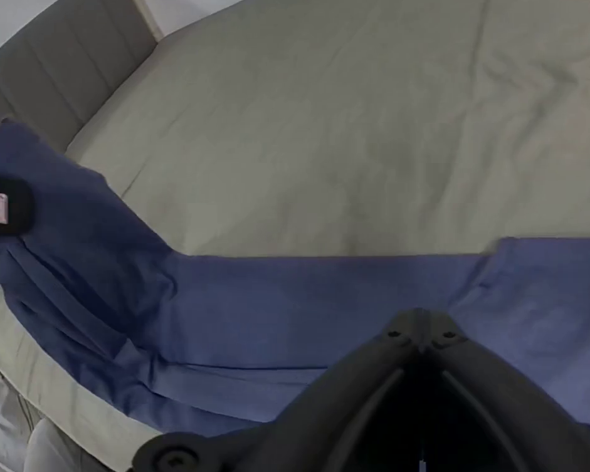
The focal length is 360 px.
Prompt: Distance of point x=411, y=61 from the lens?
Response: Its depth is about 0.408 m.

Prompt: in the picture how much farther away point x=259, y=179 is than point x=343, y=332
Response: Just about 0.160 m.

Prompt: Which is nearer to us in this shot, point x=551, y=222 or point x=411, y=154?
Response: It looks like point x=551, y=222 is nearer.

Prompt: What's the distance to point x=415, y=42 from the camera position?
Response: 0.434 m, roughly.

